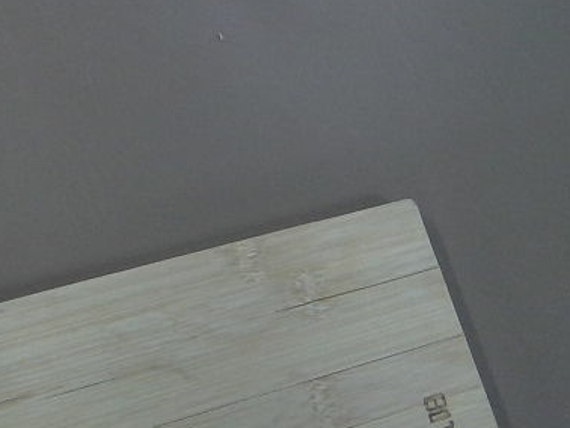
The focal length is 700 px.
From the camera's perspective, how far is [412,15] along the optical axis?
1.216 feet

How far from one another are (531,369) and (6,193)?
0.798ft

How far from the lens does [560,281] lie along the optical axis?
33.3cm

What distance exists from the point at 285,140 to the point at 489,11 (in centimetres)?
13.4

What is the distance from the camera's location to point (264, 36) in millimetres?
355

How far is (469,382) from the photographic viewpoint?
0.292m

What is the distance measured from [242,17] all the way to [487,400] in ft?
0.695

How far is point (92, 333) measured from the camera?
267 millimetres

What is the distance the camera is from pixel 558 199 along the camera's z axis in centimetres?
34.5

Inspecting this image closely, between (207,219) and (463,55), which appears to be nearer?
(207,219)

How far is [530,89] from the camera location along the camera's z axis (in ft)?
1.191

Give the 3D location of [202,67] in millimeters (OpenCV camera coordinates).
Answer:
(-41, -73, 343)

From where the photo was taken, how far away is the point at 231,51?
1.143 feet

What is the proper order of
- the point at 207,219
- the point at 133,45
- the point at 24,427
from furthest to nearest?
the point at 133,45 > the point at 207,219 > the point at 24,427

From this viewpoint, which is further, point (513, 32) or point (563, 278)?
point (513, 32)

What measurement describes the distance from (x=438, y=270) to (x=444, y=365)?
39mm

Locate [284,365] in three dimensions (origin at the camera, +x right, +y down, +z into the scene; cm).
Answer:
(-0.1, 5.9, 27.9)

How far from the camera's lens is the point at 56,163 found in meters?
0.313

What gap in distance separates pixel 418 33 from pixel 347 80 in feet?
0.157

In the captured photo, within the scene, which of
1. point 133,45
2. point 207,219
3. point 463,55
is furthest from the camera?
point 463,55

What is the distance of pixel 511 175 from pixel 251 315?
5.88 inches

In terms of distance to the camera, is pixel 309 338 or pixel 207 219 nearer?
pixel 309 338

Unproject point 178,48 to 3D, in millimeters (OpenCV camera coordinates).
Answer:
(-53, -82, 344)
